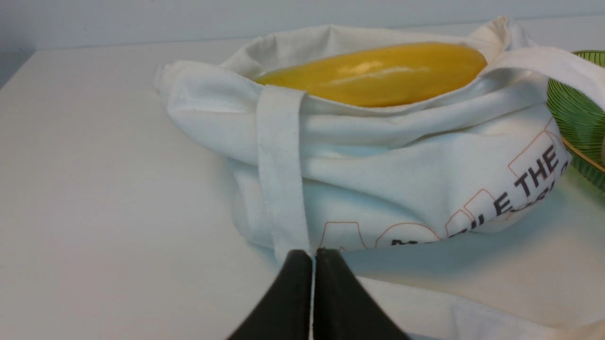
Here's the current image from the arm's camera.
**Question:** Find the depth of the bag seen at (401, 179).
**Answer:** 225 mm.

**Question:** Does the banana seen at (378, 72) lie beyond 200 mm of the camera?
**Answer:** Yes.

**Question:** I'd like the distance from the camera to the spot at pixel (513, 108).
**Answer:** 235 mm.

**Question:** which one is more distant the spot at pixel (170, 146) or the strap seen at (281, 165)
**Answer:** The spot at pixel (170, 146).

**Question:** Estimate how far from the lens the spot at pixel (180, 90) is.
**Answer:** 245 mm.

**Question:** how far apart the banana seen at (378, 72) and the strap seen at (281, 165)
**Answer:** 83 mm.

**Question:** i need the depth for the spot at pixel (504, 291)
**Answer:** 263 mm.

